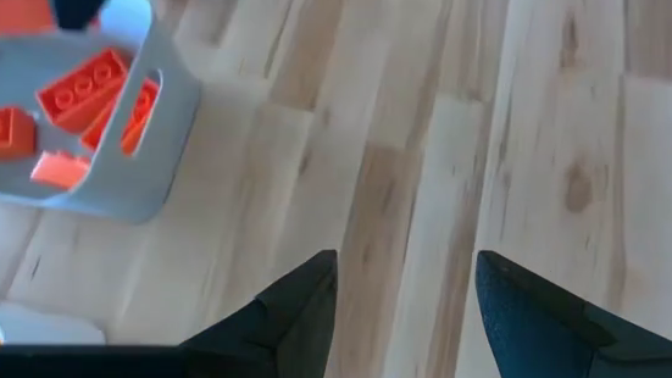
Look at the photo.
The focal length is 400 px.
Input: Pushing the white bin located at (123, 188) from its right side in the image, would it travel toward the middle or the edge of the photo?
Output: the edge
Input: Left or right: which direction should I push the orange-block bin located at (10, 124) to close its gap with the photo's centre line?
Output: right
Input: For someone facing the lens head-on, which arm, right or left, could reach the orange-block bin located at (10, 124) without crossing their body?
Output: right
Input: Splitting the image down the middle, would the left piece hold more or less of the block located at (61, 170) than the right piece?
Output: more
